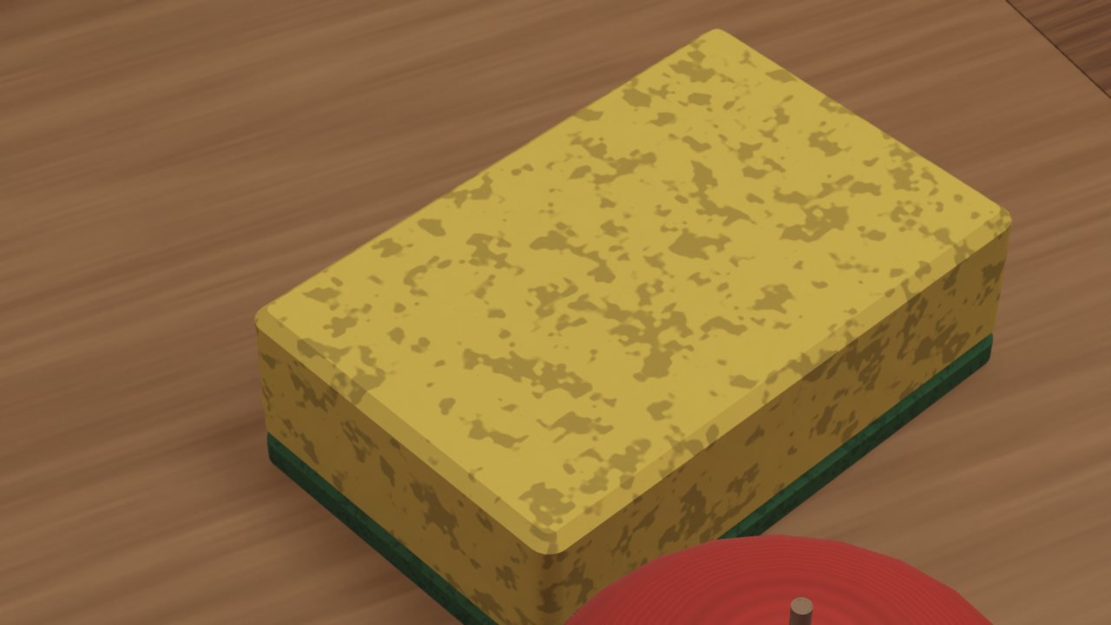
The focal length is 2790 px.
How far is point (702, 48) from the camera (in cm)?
45.5
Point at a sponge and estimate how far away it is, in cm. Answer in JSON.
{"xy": [630, 336], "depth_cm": 40.8}
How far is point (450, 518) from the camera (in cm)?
39.5
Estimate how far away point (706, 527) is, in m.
0.408
